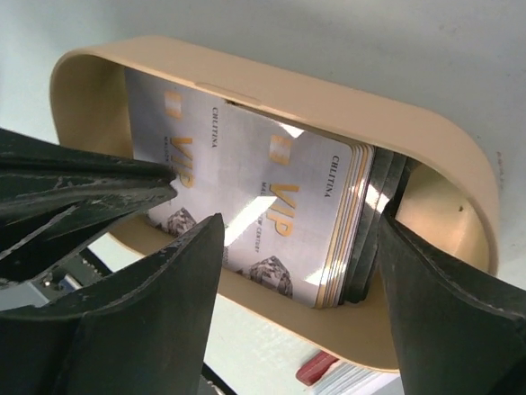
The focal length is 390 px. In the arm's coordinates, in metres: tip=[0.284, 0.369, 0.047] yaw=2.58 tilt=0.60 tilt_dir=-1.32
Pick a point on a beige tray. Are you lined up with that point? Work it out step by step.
Beige tray: at (450, 205)
Going straight down, the gripper lands at: (307, 214)
Gap right in the image ≈ 0.050 m
Gap up in the image ≈ 0.004 m
Image right, in the arm's axes = (cos(yaw), sin(yaw)) = (cos(2.58), sin(2.58)) = (-0.846, 0.533)
Image up, in the arm's axes = (-sin(yaw), cos(yaw)) = (-0.533, -0.846)
Move = gap right × image right + gap up × image up = 0.050 × (-0.846, 0.533) + 0.004 × (-0.533, -0.846) = (-0.044, 0.023) m
Target = tip + move = (0.284, 0.369) + (-0.044, 0.023) = (0.240, 0.392) m
Distance to move = √((-0.044)² + 0.023²) = 0.050 m
Lined up (within 0.02 m)? 0.050 ≥ 0.02, so no
